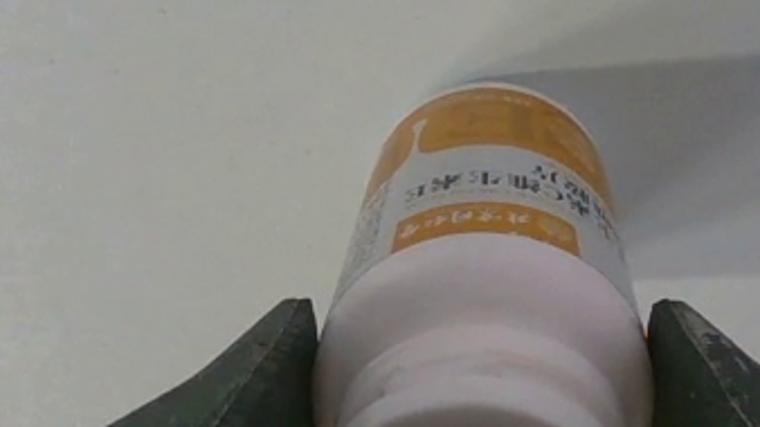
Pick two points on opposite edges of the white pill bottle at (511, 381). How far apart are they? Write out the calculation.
Real size ~ 4.4 cm
Edges: (315, 376), (650, 386)
Apparent size = sqrt((650 - 315)**2 + (386 - 376)**2) = 335 px
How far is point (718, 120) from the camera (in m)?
0.202
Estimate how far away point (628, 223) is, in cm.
21.3
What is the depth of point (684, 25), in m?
0.194
